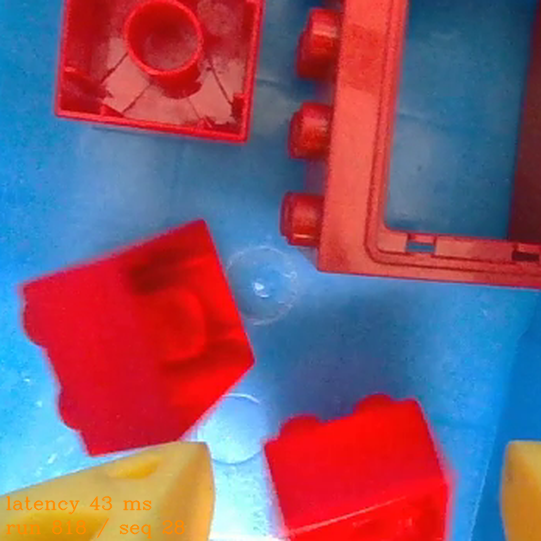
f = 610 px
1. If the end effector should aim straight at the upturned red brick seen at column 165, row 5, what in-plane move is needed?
Adjust 3.2 cm to the left and 6.4 cm up.
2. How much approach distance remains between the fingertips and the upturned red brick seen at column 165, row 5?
Estimated 3.8 cm.
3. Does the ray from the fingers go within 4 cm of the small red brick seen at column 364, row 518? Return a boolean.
true
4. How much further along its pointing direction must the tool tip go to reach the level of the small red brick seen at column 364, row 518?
Around 0.8 cm to go.
